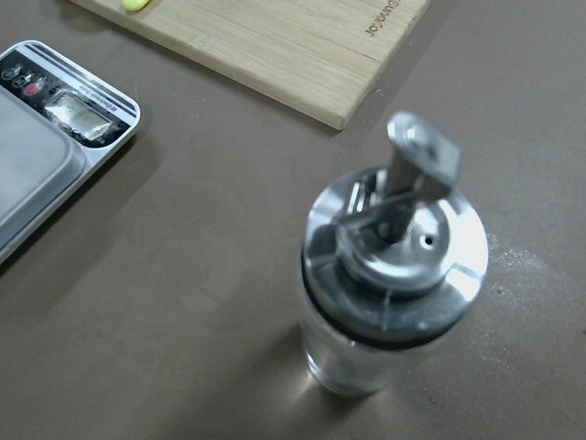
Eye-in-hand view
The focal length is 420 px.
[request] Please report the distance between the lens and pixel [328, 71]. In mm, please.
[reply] Around 335 mm.
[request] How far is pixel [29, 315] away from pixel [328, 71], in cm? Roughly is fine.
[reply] 28 cm or so.
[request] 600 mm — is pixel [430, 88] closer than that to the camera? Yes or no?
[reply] Yes
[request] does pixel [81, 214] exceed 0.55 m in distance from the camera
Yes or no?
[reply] No
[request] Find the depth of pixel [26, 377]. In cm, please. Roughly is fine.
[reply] Depth: 26 cm.
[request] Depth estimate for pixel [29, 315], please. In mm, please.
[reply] 279 mm.
